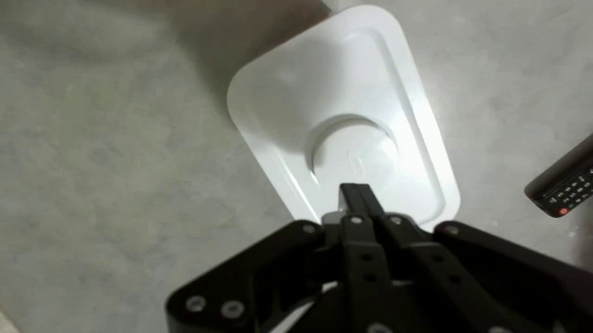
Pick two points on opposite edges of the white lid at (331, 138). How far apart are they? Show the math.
Physical size ≈ 11.0 cm
Edges: (259, 165), (429, 103)
Apparent size = sqrt((429 - 259)^2 + (165 - 103)^2) = 181 px
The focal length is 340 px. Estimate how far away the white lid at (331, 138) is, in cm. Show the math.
Distance from the camera = focal length * physical size / apparent size = 340 * 11.0 / 181 = 20.7 cm
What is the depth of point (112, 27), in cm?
33.1
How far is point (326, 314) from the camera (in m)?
0.084
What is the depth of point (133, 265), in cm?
46.2
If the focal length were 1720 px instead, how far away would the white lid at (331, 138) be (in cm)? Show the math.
Distance from the camera = focal length * physical size / apparent size = 1720 * 11.0 / 181 = 104.5 cm
